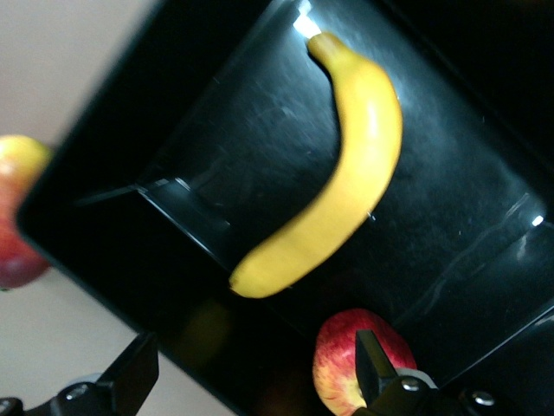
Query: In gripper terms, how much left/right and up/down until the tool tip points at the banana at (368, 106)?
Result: 2.5 inches to the right; 4.8 inches up.
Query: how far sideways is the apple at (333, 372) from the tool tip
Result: 1.8 inches to the right.
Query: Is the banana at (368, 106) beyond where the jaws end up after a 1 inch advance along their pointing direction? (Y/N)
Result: Y.
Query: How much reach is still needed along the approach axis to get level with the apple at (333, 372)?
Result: 2.2 inches.
